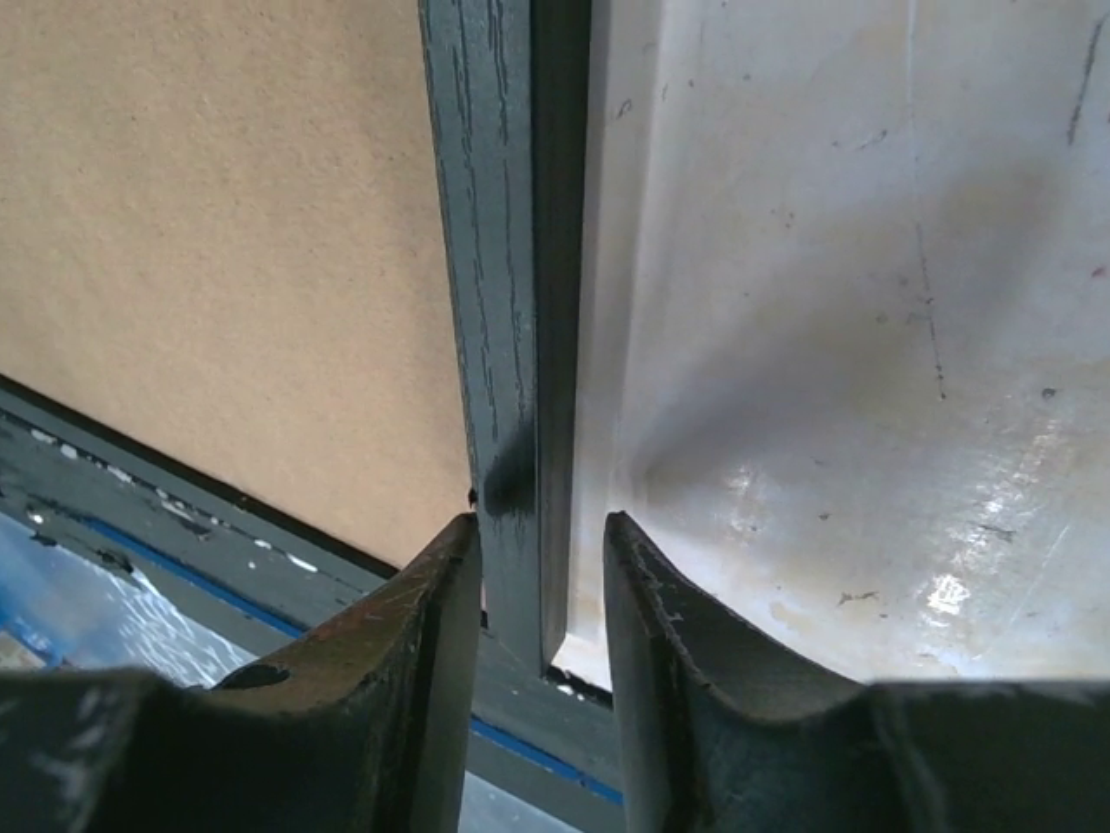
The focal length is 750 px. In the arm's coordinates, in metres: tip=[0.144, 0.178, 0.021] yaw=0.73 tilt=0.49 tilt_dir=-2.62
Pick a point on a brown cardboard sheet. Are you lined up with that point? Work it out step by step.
Brown cardboard sheet: at (136, 200)
Spot straight below the gripper: (542, 525)
Error right in the image ≈ -0.104 m
Error up in the image ≈ 0.041 m
Image right, in the arm's axes = (cos(yaw), sin(yaw)) = (cos(0.73), sin(0.73)) = (0.745, 0.667)
Image up, in the arm's axes = (-sin(yaw), cos(yaw)) = (-0.667, 0.745)
Move = error right * image right + error up * image up = -0.104 * (0.745, 0.667) + 0.041 * (-0.667, 0.745) = (-0.105, -0.039) m
New position = tip + move = (0.144, 0.178) + (-0.105, -0.039) = (0.039, 0.139) m
Distance to move = sqrt((-0.105)^2 + (-0.039)^2) = 0.112 m
Lined up (within 0.02 m)? 0.112 >= 0.02, so no
